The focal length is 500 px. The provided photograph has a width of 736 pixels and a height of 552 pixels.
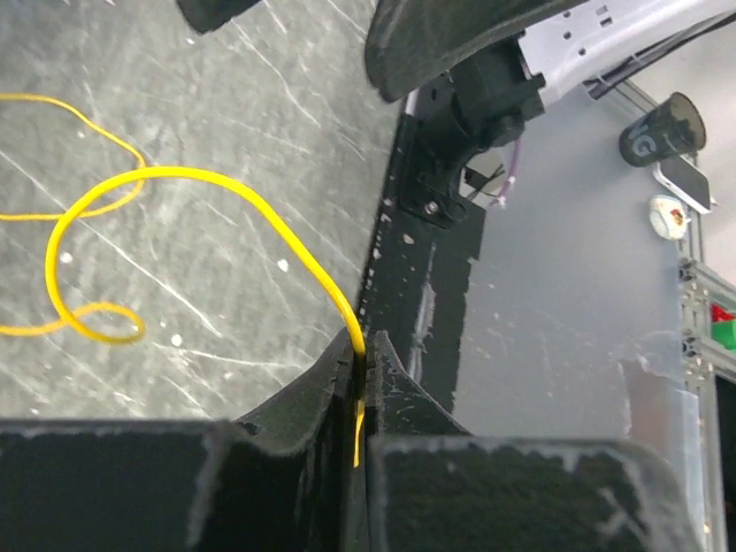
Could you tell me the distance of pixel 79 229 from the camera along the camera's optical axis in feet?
1.197

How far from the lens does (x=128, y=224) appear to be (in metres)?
0.381

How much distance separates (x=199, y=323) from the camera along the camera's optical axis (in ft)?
1.270

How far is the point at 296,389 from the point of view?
9.7cm

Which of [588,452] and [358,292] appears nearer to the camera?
[588,452]

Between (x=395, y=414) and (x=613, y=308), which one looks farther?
(x=613, y=308)

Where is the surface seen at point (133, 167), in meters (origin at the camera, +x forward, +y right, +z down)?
(0.394, -0.183, -0.085)

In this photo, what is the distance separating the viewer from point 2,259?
0.338 meters

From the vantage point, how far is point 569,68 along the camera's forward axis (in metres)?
0.400

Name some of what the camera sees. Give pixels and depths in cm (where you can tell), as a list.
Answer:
- worktop [244, 68]: 46.5 cm
- yellow cable [200, 175]

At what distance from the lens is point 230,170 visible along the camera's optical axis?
1.419 feet

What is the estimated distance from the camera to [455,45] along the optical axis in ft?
0.324

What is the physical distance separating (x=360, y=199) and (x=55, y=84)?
26.4 cm

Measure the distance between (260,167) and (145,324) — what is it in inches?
6.62

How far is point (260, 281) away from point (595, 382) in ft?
1.357

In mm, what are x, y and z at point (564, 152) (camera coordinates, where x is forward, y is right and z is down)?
(663, 266, -168)

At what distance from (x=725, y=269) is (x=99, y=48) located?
1678mm

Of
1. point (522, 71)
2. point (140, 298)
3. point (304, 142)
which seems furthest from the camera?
point (304, 142)
